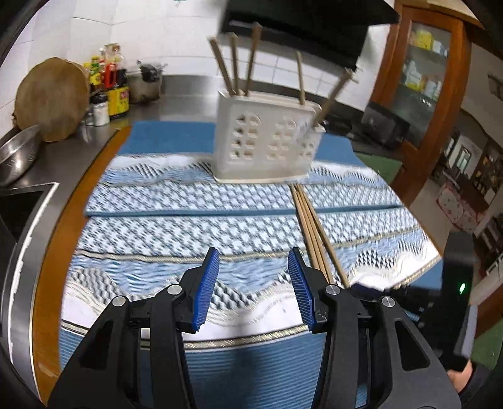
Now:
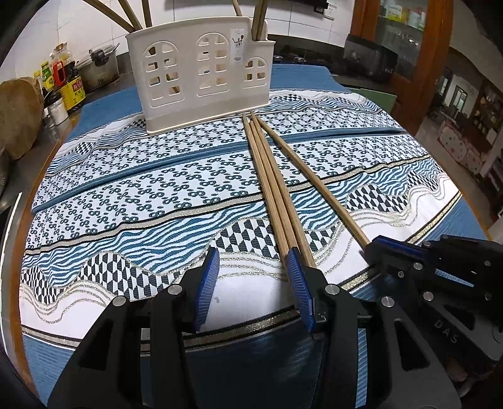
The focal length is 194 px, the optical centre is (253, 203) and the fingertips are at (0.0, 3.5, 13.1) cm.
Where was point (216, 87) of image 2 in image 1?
[277, 159]
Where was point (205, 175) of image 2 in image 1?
[270, 230]
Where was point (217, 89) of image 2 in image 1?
[278, 160]
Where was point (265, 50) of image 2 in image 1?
[316, 136]
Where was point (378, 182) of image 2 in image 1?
[377, 248]
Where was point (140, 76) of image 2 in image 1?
[226, 135]
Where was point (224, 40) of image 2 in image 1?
[294, 125]
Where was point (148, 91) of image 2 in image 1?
[229, 149]
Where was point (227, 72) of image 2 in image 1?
[288, 149]
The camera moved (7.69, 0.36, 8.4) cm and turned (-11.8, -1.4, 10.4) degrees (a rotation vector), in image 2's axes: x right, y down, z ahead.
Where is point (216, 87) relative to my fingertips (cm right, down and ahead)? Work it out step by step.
Same point in image 1: (277, 159)
Lens distortion: too large to triangulate
Estimated depth: about 21.6 cm
Right of the camera: about -4.9 cm
Down from the camera: about -14.9 cm
Offset = (right, down, depth) - fingertips = (-4.9, -14.9, 21.6) - (0.0, 3.5, 13.1) = (-4.9, -18.4, 8.5) cm
Between the fingers? no
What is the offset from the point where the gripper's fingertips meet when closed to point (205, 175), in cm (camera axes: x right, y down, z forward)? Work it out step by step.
Same point in image 1: (270, 230)
Lens distortion: small
Without the rotation = (270, 230) rotated by (11.8, 1.4, -10.4) degrees = (276, 186)
Shift in x = 276 - 205 = 71 px
Pixels from centre = 276 - 253 = 23 px
Depth = (focal length * move right - pixels from centre * move ahead) / shift = (194 * 7.69 - 23 * 8.4) / 71 = (1491.86 - 193.2) / 71 = 1298.66 / 71 = 18.3 cm
Right of the camera: about -4.7 cm
Down from the camera: about -2.7 cm
Offset = (right, down, depth) - fingertips = (-4.7, -2.7, 18.3) - (0.0, 3.5, 13.1) = (-4.7, -6.2, 5.2) cm
Between the fingers? no
